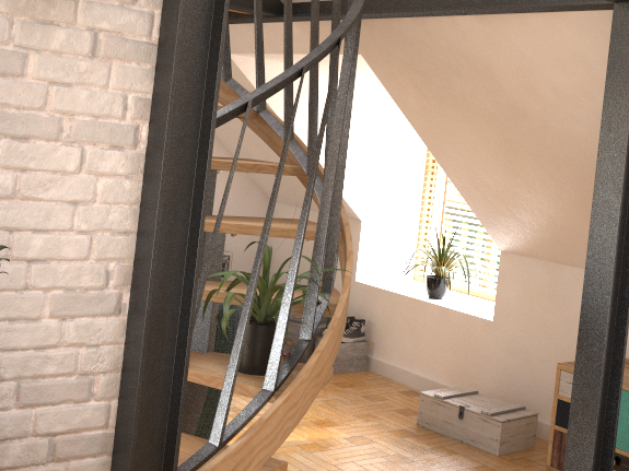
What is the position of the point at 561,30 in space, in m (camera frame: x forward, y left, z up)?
(4.12, -1.08, 0.90)

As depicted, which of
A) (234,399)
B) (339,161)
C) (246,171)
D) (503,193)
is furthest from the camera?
(234,399)

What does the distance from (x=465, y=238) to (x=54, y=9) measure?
213 inches

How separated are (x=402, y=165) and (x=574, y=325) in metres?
2.29

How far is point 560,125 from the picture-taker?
472 centimetres

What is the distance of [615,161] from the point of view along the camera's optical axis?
3.60 metres

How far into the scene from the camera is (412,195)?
25.5ft

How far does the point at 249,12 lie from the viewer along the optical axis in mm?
5456

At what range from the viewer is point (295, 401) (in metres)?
3.18

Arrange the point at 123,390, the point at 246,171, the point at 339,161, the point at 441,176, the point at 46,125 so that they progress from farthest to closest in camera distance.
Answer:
the point at 441,176 > the point at 246,171 > the point at 339,161 > the point at 123,390 > the point at 46,125

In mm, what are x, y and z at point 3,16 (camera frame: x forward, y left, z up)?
(2250, 714, 504)

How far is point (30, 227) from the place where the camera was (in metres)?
2.37

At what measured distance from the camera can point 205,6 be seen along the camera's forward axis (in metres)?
2.50

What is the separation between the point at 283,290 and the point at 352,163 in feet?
13.9

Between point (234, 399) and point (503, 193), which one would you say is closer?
point (503, 193)

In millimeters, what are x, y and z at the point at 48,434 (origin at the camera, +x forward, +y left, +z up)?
(2485, 644, -479)

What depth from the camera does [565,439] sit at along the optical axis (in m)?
5.17

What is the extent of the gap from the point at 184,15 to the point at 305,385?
1.32m

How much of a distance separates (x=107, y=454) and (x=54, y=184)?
715 millimetres

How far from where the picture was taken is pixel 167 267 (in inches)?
101

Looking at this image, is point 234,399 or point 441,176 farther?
point 441,176

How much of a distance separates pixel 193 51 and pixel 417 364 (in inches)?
189

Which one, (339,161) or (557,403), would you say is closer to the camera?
(339,161)
